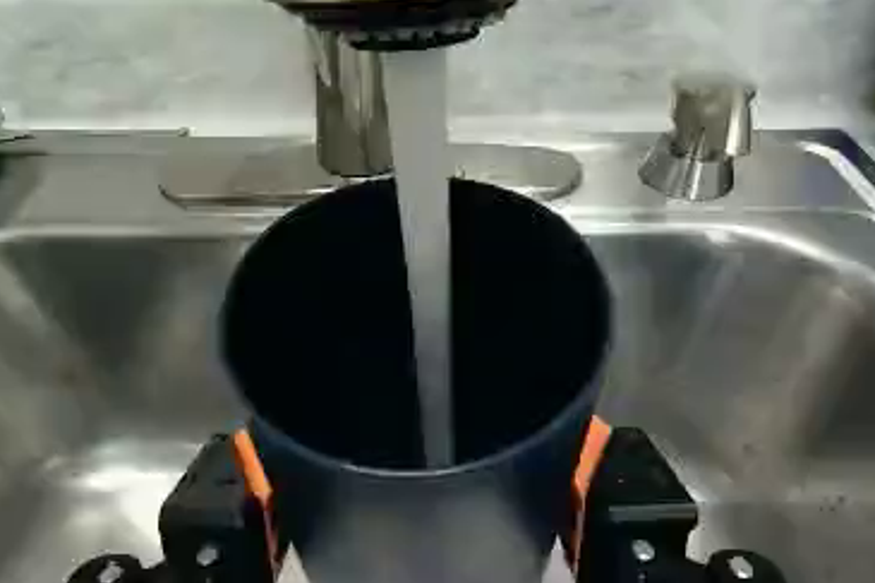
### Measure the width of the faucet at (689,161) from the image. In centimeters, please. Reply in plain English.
To fit around the faucet at (689,161), the fingers should spread 4.0 centimeters.

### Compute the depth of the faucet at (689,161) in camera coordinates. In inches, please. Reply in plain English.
From where the picture was taken, the faucet at (689,161) is about 12.8 inches away.

